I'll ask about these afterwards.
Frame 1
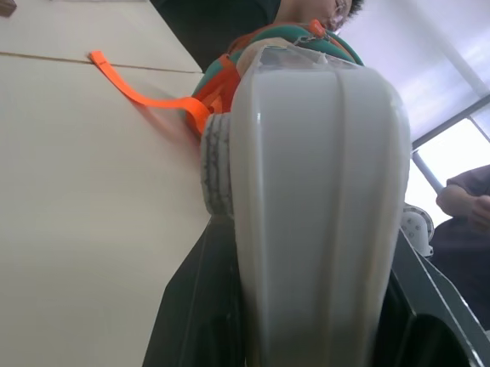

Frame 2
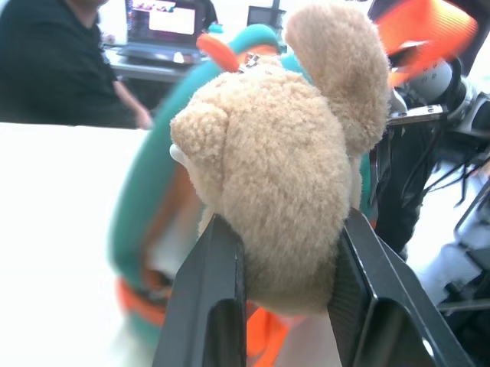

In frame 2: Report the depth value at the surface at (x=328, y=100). 8.3 cm
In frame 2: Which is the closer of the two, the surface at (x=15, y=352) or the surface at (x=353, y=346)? the surface at (x=353, y=346)
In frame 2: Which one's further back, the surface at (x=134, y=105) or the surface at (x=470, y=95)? the surface at (x=134, y=105)
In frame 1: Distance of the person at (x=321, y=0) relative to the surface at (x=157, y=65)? 73.3 cm
